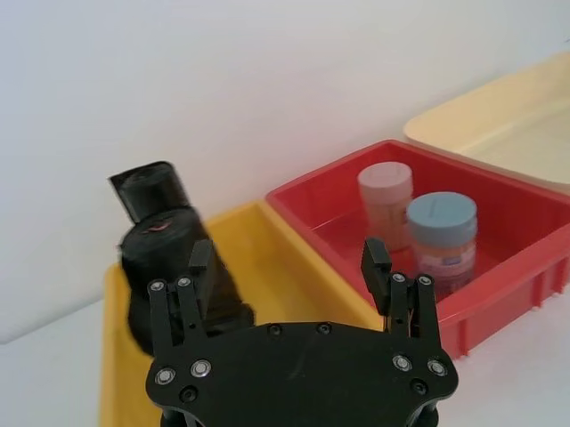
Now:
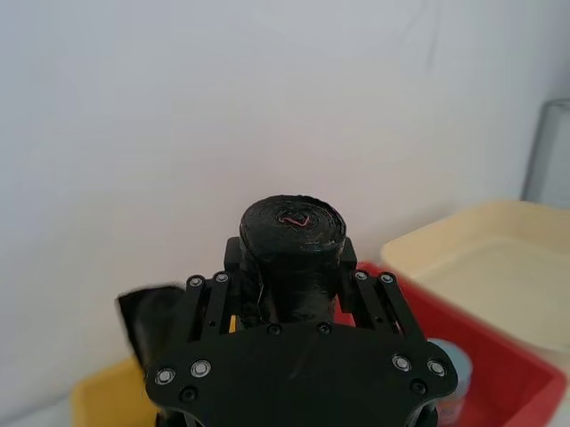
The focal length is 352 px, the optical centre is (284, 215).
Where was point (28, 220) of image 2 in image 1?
[17, 167]
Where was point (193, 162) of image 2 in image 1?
[153, 88]
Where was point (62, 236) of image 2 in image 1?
[51, 177]
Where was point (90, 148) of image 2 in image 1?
[48, 92]
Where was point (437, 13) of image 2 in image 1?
out of view
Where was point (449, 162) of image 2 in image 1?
[456, 36]
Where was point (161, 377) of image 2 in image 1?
on the gripper
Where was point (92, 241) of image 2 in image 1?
[79, 179]
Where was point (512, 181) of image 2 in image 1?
[551, 44]
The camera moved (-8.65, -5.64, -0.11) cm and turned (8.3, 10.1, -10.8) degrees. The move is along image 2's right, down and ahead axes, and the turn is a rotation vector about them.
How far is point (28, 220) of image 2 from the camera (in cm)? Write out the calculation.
Same point in image 1: (17, 167)
Lens distortion: small
With the camera's turn undone = (17, 167) rotated by (-8.3, -10.1, 10.8) degrees = (-77, 152)
Shift in x = -77 − 28 = -105 px
Pixels from centre = -77 − 284 = -361 px
Depth = (focal length × move right − pixels from centre × move ahead) / shift = (352 × (-8.65) − (-361) × (-0.11)) / (-105) = (-3044.8 − 39.71) / (-105) = -3084.51 / (-105) = 29.4 cm
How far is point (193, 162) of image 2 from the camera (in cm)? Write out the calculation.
Same point in image 1: (153, 88)
Lens distortion: small
With the camera's turn undone = (153, 88) rotated by (-8.3, -10.1, 10.8) degrees = (108, 107)
Shift in x = 108 − 193 = -85 px
Pixels from centre = 108 − 284 = -176 px
Depth = (focal length × move right − pixels from centre × move ahead) / shift = (352 × (-8.65) − (-176) × (-0.11)) / (-85) = (-3044.8 − 19.36) / (-85) = -3064.16 / (-85) = 36.0 cm
